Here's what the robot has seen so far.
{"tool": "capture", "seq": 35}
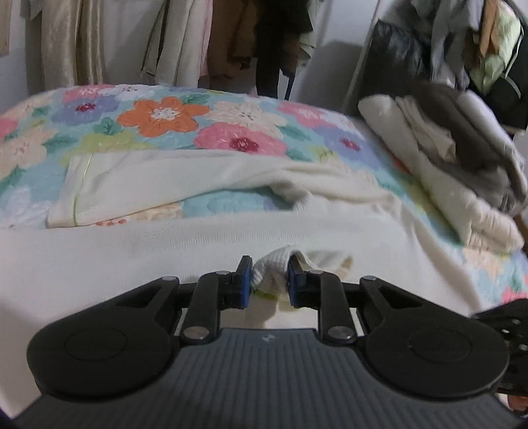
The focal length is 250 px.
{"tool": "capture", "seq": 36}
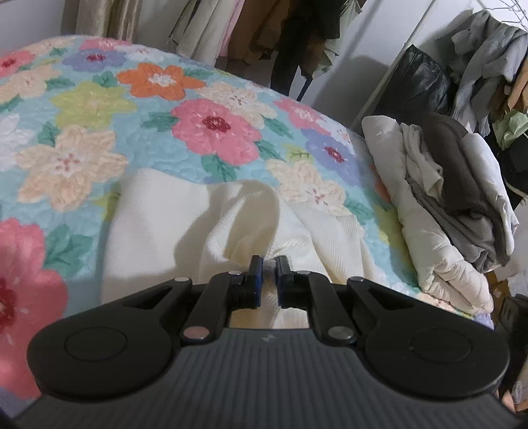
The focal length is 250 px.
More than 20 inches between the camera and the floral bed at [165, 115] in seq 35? no
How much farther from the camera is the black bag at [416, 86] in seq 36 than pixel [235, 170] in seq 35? 19.3 inches
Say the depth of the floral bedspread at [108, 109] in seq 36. 11.7 inches
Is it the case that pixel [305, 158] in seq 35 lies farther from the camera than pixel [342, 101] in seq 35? no
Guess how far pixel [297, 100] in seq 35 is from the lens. 47.8 inches
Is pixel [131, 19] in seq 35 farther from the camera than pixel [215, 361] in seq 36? yes
